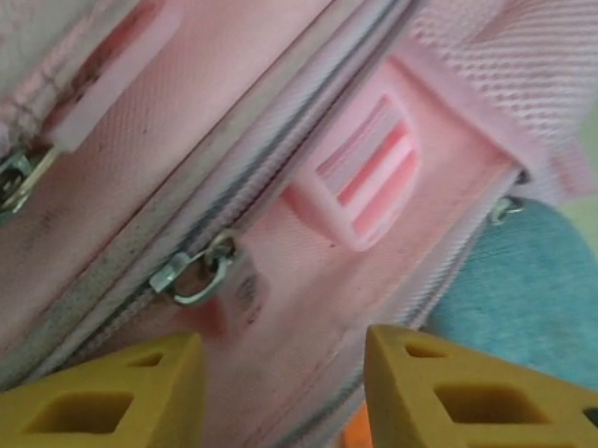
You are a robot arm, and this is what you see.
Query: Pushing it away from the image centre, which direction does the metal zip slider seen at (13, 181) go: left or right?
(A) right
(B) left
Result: (B) left
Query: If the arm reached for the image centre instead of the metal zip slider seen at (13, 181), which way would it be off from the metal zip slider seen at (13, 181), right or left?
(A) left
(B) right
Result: (B) right
